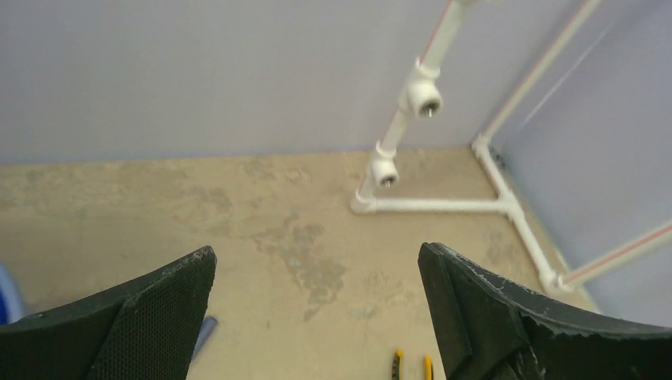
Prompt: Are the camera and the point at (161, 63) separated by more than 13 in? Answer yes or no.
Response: yes

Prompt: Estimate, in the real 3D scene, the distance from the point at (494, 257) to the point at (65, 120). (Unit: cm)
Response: 79.6 cm

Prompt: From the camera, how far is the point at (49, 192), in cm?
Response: 53.6 cm

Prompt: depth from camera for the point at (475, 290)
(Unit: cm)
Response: 9.3 cm

